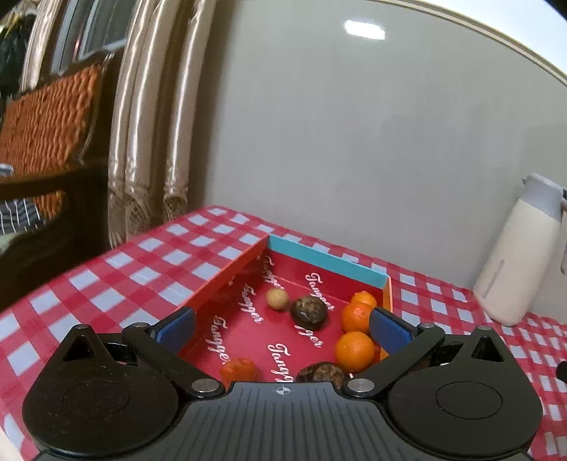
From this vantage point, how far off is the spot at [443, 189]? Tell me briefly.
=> Looking through the camera, the spot at [443, 189] is about 43.6cm away.
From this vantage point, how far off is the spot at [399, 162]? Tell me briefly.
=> Looking through the camera, the spot at [399, 162] is about 45.2cm away.
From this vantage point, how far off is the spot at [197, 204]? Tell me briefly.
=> Looking through the camera, the spot at [197, 204] is about 64.8cm away.
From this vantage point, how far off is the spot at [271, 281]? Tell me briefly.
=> Looking through the camera, the spot at [271, 281] is about 34.8cm away.
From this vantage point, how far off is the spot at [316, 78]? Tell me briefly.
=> Looking through the camera, the spot at [316, 78] is about 45.0cm away.
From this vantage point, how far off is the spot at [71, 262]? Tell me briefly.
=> Looking through the camera, the spot at [71, 262] is about 53.6cm away.
